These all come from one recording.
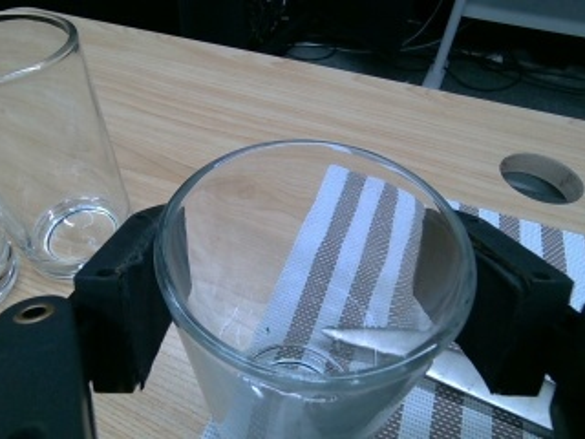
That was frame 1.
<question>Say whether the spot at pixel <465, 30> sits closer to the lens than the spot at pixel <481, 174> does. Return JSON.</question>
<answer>{"estimate": false}</answer>
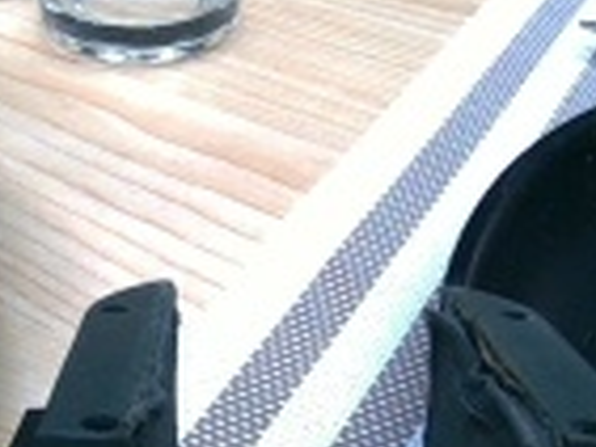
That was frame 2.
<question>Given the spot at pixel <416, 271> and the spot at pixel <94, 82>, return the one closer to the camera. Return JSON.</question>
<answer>{"estimate": "spot at pixel <416, 271>"}</answer>
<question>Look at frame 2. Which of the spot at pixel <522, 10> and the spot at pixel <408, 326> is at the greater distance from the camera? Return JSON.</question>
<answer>{"estimate": "spot at pixel <522, 10>"}</answer>
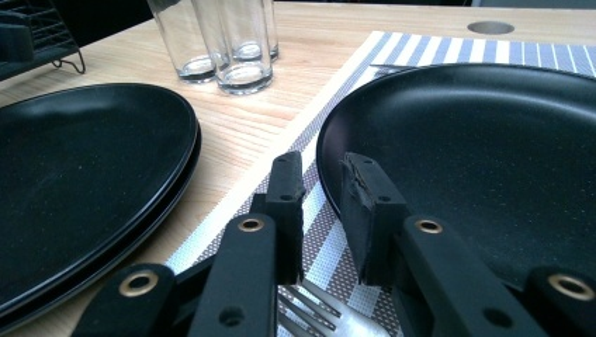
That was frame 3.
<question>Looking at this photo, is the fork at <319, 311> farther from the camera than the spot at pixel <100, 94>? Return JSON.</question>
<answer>{"estimate": false}</answer>
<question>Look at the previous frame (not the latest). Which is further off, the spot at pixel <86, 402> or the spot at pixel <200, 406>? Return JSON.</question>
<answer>{"estimate": "spot at pixel <200, 406>"}</answer>
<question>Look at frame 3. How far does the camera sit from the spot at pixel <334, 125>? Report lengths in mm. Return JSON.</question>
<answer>{"estimate_mm": 196}</answer>
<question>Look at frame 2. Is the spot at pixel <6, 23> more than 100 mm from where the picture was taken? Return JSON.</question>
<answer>{"estimate": true}</answer>
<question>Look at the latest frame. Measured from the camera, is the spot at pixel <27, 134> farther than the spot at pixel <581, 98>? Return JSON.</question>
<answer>{"estimate": true}</answer>
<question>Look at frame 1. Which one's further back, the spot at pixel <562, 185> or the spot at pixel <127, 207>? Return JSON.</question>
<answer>{"estimate": "spot at pixel <562, 185>"}</answer>
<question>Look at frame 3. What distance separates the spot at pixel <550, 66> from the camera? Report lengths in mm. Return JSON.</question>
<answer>{"estimate_mm": 278}</answer>
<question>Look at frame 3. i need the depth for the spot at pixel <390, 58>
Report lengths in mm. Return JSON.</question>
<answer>{"estimate_mm": 325}</answer>
